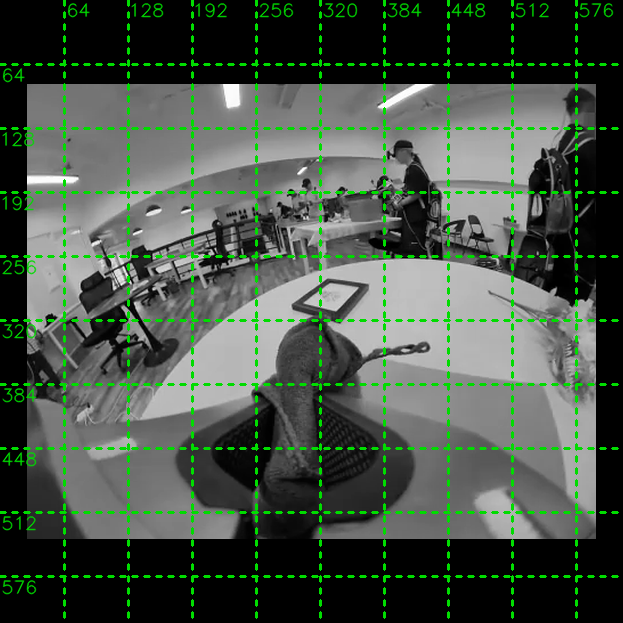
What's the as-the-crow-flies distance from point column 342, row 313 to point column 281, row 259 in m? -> That's roughly 3.69 m.
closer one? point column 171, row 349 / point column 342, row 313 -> That's point column 342, row 313.
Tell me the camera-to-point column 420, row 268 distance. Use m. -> It's about 0.49 m away.
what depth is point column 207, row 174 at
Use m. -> I'd say 2.51 m.
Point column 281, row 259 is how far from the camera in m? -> It's 3.73 m away.
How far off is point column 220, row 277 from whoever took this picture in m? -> Maybe 3.27 m.
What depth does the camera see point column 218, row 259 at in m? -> 2.89 m from the camera.
